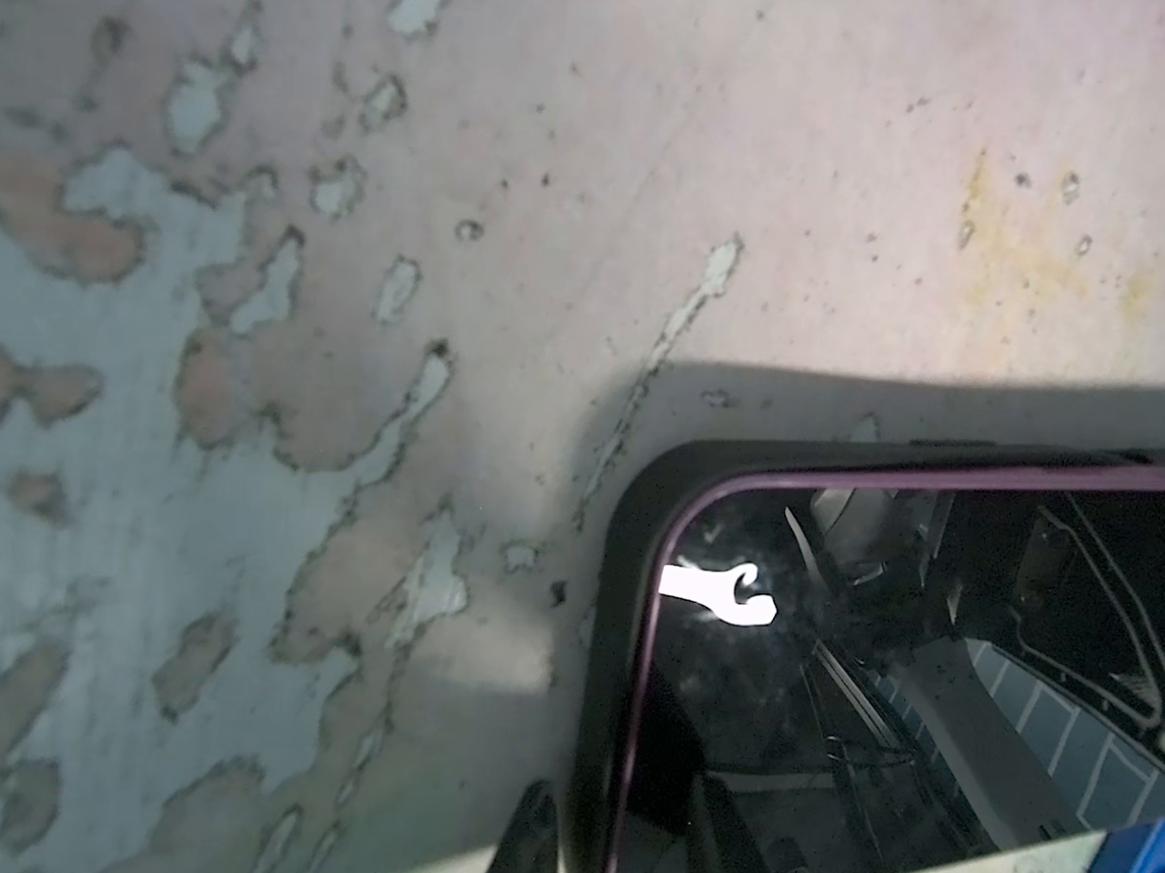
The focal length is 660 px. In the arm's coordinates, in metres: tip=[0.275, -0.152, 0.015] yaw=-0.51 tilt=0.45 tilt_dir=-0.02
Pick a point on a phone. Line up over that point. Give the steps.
Phone: pixel (975, 653)
Spot straight below the gripper: (611, 811)
Offset right in the image ≈ 0.057 m
Offset up in the image ≈ 0.016 m
Image right, in the arm's axes = (cos(yaw), sin(yaw)) = (cos(-0.51), sin(-0.51)) = (0.873, -0.488)
Image up, in the arm's axes = (-sin(yaw), cos(yaw)) = (0.488, 0.873)
Move = offset right × image right + offset up × image up = 0.057 × (0.873, -0.488) + 0.016 × (0.488, 0.873) = (0.058, -0.014) m
Target = tip + move = (0.275, -0.152) + (0.058, -0.014) = (0.333, -0.166) m
Distance to move = √(0.058² + (-0.014)²) = 0.060 m
Lined up to begin with (within 0.02 m)? 0.060 ≥ 0.02, so no
